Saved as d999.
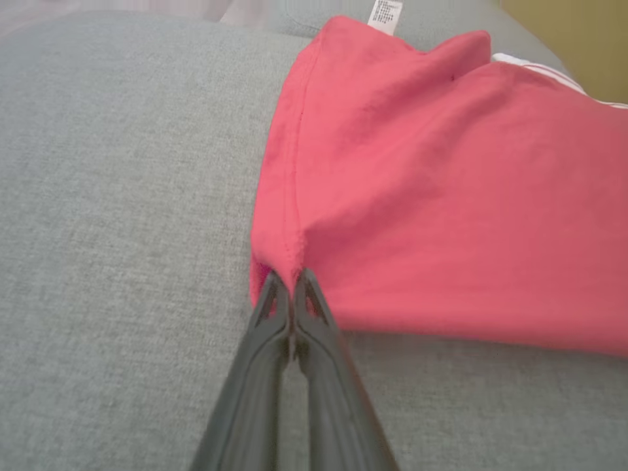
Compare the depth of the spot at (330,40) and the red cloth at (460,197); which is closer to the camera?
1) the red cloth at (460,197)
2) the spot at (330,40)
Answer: 1
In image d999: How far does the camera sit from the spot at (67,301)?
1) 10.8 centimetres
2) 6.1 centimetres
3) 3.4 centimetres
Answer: 1
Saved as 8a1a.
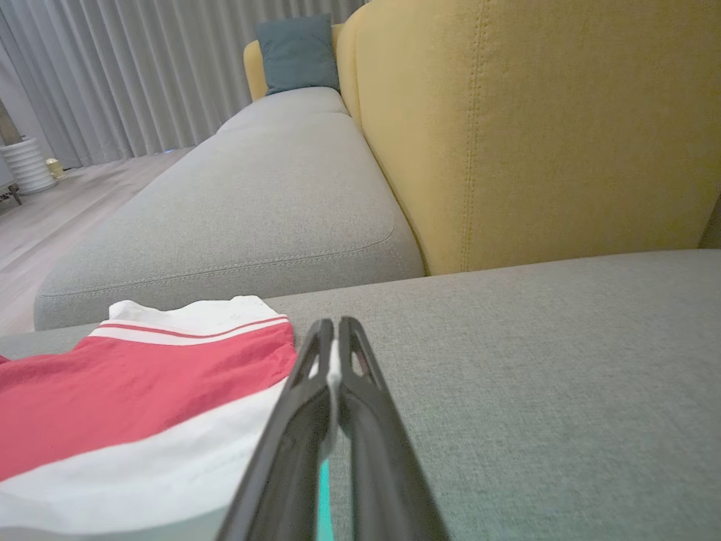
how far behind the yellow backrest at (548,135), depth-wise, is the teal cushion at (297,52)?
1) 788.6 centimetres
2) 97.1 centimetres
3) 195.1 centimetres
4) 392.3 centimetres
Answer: 3
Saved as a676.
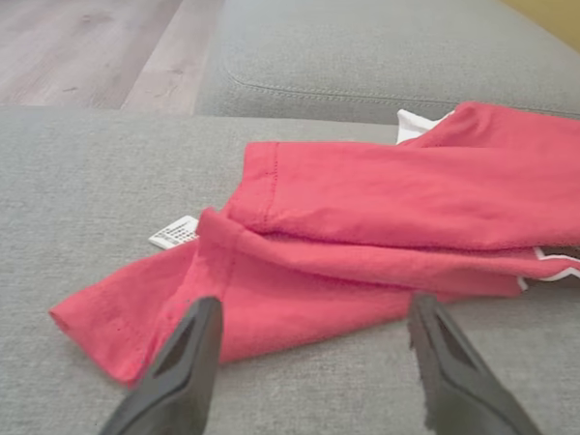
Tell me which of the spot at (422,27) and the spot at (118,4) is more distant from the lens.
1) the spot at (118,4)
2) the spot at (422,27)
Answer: 1
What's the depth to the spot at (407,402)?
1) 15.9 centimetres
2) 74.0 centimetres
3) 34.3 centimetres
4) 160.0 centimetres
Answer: 1
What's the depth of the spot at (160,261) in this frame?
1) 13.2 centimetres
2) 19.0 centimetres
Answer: 2
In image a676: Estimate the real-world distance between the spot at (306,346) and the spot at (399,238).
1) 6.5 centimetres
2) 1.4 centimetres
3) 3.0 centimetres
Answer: 1
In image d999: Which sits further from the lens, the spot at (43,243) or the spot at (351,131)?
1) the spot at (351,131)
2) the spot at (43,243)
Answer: 1
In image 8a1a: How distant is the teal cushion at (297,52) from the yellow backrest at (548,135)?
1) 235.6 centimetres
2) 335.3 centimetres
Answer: 1
